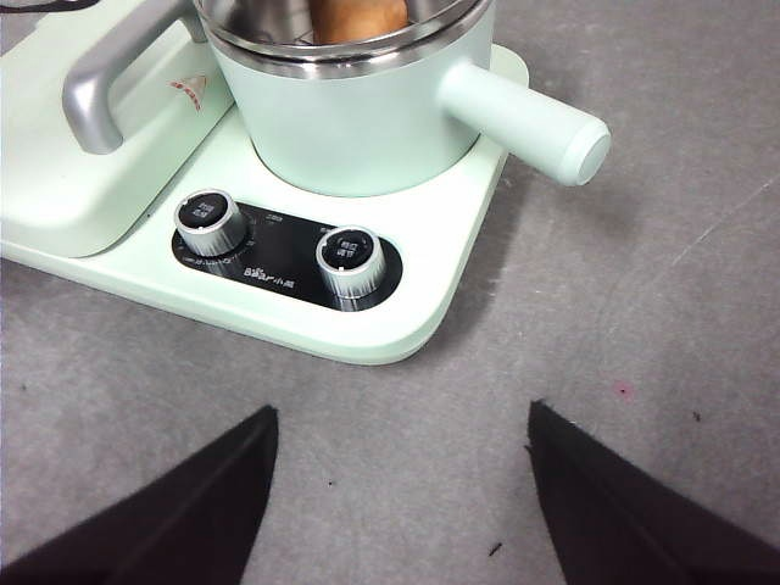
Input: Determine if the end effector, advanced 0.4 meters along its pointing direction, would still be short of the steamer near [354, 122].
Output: no
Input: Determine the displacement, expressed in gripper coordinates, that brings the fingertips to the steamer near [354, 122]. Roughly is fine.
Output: It's 0.02 meters left, 0.05 meters up and 0.18 meters forward in the gripper's frame.
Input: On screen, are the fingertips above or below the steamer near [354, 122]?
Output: In the photo, the fingertips are below the steamer near [354, 122].
